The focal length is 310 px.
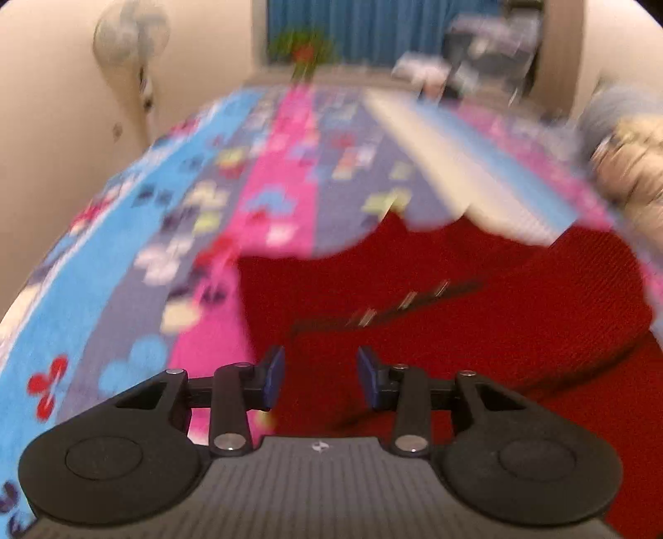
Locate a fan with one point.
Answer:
[128,37]

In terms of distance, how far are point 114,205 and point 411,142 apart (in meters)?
0.620

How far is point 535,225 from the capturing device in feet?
1.330

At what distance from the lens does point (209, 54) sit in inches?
52.37

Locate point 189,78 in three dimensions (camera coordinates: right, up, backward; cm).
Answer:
(-77.0, 115.3, -139.3)

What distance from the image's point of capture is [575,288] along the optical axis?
0.222 meters

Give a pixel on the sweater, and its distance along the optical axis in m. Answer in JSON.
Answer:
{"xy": [456, 307], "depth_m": 0.231}

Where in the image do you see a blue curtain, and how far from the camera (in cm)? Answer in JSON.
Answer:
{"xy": [373, 25], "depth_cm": 169.7}

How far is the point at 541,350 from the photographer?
187 millimetres

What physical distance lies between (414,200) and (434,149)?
11.52 inches

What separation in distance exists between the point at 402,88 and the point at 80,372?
6.331 feet

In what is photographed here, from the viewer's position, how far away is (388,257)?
0.289 m

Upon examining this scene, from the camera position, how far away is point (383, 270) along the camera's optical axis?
27.4cm

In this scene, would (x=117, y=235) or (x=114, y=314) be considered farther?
(x=117, y=235)

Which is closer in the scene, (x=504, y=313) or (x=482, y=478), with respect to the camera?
(x=482, y=478)

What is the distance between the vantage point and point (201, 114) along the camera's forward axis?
0.815 meters

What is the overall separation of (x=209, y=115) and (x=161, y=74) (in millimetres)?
1042

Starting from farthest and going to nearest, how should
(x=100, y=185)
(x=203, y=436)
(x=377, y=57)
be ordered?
(x=377, y=57) → (x=100, y=185) → (x=203, y=436)

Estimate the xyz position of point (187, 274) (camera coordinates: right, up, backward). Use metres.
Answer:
(-0.140, 0.003, -0.298)

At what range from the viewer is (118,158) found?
4.650 feet
